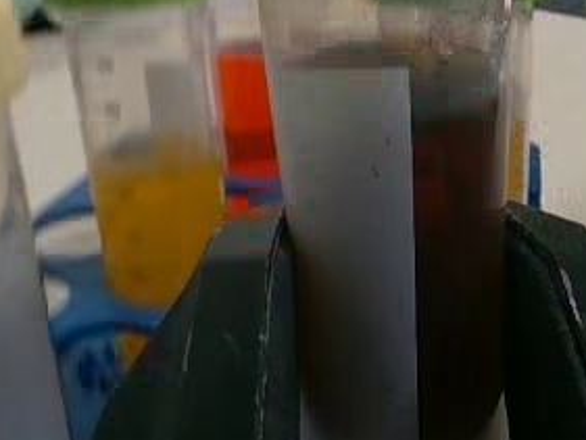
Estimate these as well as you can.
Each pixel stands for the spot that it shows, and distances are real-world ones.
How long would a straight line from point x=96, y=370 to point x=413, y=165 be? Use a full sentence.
The real-world distance between point x=96, y=370 and point x=413, y=165 is approximately 10.9 cm.

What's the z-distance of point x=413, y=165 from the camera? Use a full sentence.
The depth of point x=413, y=165 is 7.8 cm.

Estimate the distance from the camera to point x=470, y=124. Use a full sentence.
The camera is separated from point x=470, y=124 by 7.8 cm.

